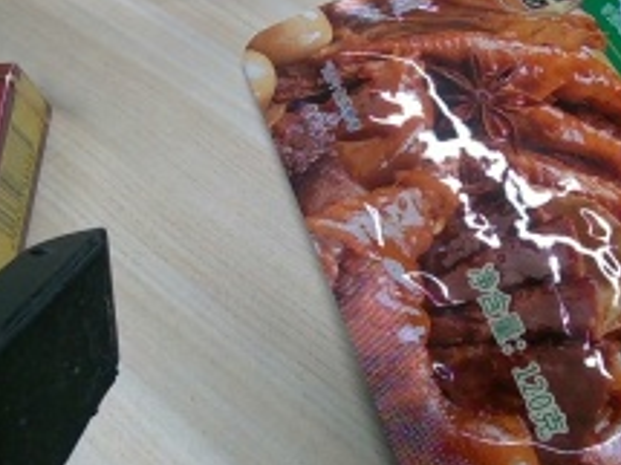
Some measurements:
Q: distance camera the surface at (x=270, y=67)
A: 194 millimetres
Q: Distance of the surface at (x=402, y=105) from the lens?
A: 178 millimetres
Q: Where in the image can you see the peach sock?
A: This photo doesn't show any peach sock.
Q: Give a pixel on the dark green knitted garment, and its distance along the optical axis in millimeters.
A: I can't answer that: there isn't a dark green knitted garment in the photo.
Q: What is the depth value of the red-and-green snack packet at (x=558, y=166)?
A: 165 millimetres
